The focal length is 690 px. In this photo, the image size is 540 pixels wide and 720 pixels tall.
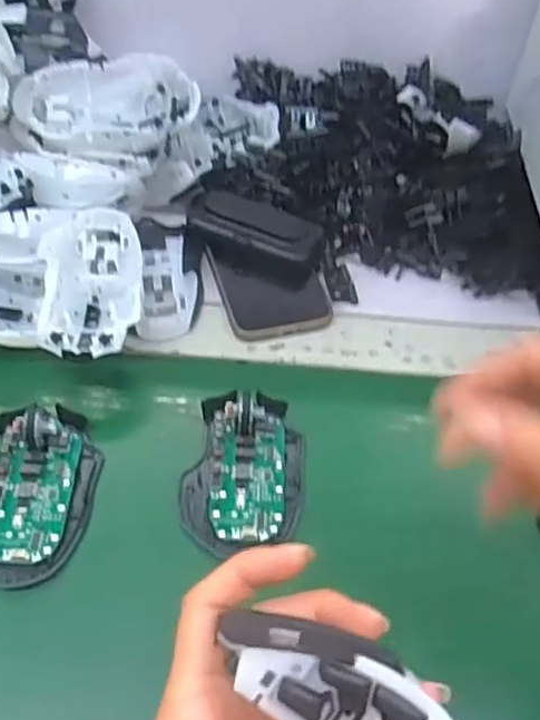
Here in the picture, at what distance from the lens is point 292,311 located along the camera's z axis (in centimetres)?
51.5

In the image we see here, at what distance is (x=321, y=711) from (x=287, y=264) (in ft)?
1.229

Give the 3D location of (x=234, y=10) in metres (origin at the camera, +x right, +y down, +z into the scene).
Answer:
(-0.041, -0.404, 0.834)

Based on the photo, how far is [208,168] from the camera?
1.819ft

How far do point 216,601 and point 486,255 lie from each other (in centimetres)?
39.5

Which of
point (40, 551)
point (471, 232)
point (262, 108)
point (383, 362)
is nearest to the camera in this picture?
point (40, 551)

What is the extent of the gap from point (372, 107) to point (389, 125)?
0.80 inches

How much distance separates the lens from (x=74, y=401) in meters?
0.494

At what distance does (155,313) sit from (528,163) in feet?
1.081

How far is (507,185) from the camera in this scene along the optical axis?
0.583 meters

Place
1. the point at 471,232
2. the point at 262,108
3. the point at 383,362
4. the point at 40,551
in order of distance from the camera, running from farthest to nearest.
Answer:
the point at 262,108 > the point at 471,232 > the point at 383,362 > the point at 40,551

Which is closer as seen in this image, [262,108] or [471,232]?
[471,232]

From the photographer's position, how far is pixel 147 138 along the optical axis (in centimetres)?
52.2

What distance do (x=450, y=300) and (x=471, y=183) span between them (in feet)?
0.353

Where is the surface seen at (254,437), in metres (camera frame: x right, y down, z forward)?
(-0.010, 0.050, 0.445)

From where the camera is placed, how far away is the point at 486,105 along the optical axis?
65.1cm

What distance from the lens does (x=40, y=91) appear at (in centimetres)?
52.9

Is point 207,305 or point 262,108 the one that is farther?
point 262,108

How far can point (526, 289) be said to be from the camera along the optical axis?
0.545 metres

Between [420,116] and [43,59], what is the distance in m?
0.294

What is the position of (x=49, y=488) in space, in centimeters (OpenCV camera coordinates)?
(-13.4, 7.8, 41.5)

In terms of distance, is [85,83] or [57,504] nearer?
[57,504]

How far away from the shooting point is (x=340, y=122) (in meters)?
0.589
